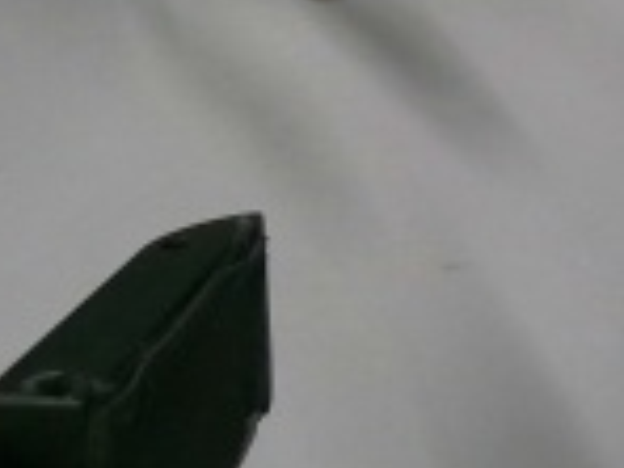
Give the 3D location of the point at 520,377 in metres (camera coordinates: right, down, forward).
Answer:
(0.035, 0.024, 0.152)

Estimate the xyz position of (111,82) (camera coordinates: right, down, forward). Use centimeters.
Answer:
(-4.6, -3.6, 23.2)

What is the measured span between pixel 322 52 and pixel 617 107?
71mm

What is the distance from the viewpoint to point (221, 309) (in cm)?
8.5

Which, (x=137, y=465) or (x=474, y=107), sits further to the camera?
(x=474, y=107)

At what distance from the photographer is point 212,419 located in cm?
8.4

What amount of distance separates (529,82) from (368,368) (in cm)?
7.0

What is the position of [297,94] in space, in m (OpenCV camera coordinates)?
(-0.003, -0.031, 0.209)

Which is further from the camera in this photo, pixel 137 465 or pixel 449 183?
pixel 449 183

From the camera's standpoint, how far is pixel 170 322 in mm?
78

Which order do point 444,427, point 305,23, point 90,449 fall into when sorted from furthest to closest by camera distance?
point 305,23
point 444,427
point 90,449

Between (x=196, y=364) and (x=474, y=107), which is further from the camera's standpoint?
(x=474, y=107)

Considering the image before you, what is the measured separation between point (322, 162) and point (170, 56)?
5.7cm

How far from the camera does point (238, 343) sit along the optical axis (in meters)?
0.09

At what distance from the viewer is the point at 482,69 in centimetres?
19.5

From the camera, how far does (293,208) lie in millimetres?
190

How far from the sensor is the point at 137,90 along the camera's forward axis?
22.7cm

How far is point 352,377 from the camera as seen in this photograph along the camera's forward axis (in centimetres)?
16.4

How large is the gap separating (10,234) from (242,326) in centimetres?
13.6

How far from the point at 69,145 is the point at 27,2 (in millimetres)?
61

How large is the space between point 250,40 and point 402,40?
0.126 feet

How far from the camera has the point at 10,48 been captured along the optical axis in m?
0.25

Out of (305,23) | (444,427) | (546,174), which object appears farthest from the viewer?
(305,23)
